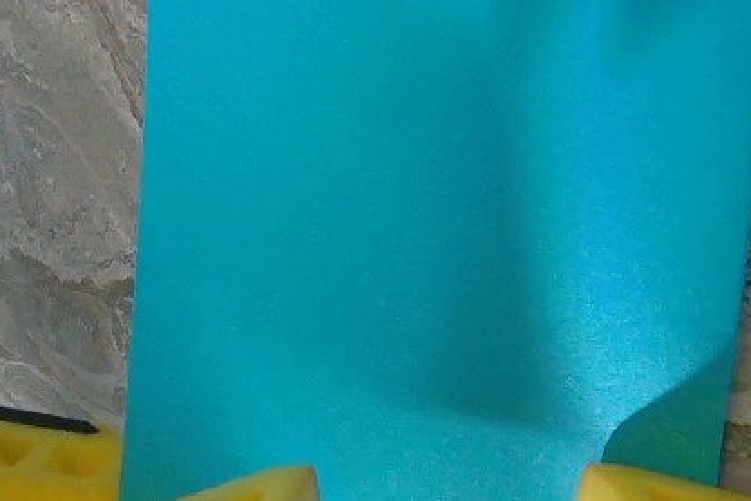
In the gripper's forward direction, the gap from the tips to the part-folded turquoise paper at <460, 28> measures 18mm.
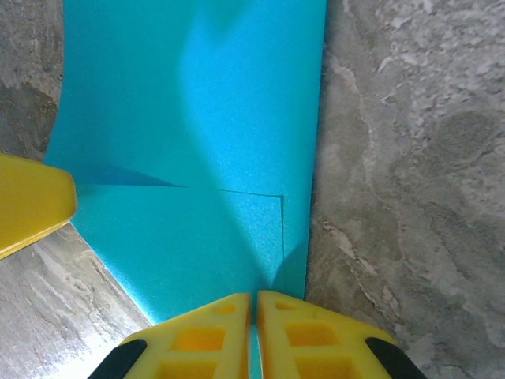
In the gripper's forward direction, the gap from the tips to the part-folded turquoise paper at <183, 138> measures 23mm.
